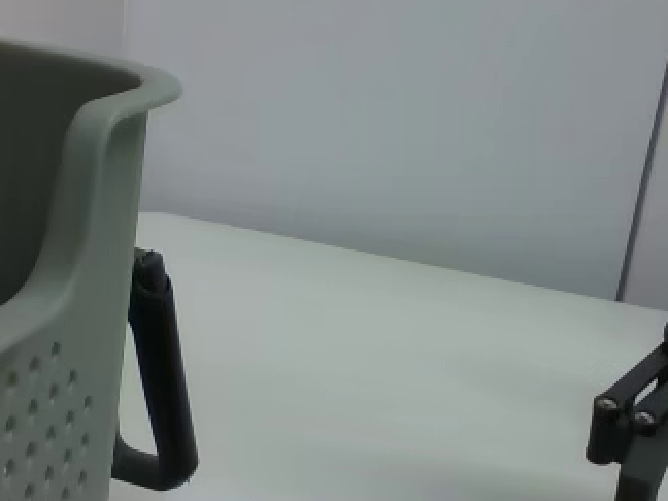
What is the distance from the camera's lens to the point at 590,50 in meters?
0.882

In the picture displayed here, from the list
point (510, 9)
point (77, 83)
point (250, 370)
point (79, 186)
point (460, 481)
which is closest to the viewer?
point (79, 186)

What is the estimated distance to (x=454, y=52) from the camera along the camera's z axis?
898mm

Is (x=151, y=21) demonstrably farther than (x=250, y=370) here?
Yes

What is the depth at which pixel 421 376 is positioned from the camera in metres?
0.685

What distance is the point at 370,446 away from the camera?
1.923ft

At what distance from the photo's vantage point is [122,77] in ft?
1.074

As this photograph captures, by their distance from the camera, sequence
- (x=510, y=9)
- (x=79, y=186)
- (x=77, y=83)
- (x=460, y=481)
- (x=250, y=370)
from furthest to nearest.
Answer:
(x=510, y=9) → (x=250, y=370) → (x=460, y=481) → (x=77, y=83) → (x=79, y=186)

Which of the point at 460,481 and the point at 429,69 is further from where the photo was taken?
the point at 429,69

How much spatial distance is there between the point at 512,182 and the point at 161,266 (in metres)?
0.503

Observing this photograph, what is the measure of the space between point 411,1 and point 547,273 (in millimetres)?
220

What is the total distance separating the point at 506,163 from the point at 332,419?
0.357m

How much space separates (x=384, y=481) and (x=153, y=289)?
0.163 metres

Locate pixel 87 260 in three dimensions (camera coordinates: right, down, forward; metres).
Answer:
(-0.053, 0.002, 0.268)

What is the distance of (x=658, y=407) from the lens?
0.371 m

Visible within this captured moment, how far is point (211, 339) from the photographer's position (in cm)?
70.2

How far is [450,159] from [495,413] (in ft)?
1.026

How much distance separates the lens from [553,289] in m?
0.883

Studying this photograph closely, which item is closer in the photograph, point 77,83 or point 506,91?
point 77,83

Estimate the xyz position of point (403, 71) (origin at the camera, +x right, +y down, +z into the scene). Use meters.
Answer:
(0.049, -0.128, 0.908)

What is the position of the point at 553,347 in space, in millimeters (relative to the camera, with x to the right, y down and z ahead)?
(133, 59, 759)

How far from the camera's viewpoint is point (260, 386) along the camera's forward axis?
0.641 m

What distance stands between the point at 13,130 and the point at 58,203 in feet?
0.299
